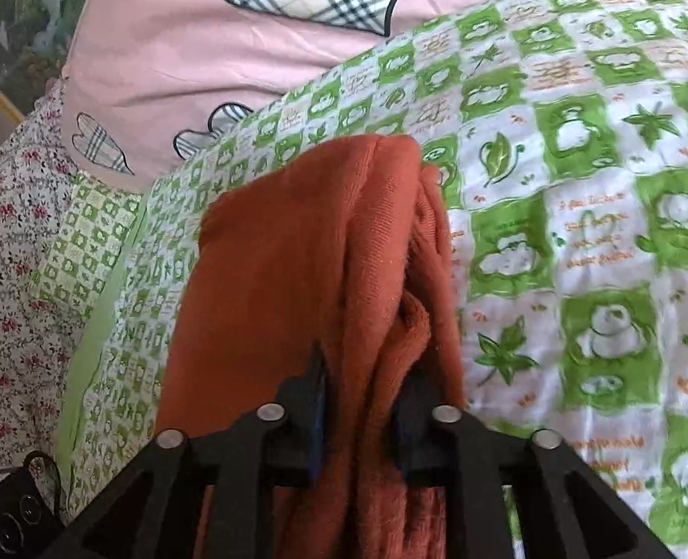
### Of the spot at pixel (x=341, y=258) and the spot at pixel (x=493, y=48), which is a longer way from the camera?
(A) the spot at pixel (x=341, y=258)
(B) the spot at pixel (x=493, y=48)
B

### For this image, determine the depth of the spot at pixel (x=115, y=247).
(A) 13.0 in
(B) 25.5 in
B

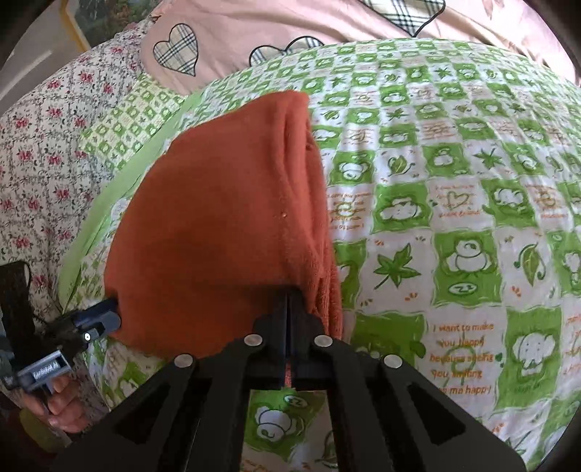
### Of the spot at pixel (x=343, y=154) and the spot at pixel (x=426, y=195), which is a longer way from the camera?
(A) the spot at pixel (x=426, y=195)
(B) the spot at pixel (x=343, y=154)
B

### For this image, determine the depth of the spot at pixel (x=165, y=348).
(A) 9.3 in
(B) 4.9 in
B

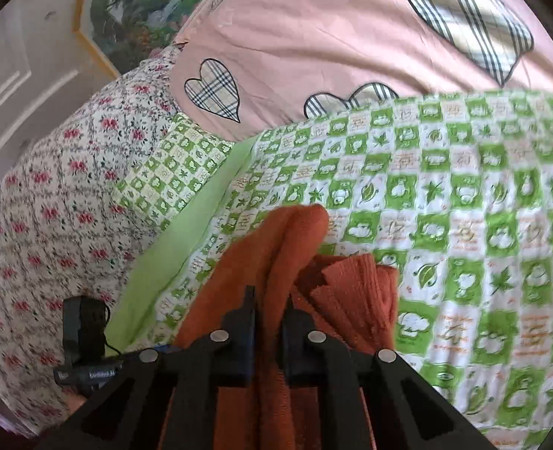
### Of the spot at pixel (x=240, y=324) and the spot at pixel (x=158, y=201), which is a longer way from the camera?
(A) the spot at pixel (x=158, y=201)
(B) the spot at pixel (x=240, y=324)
A

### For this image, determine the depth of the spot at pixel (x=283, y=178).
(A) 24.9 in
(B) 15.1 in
B

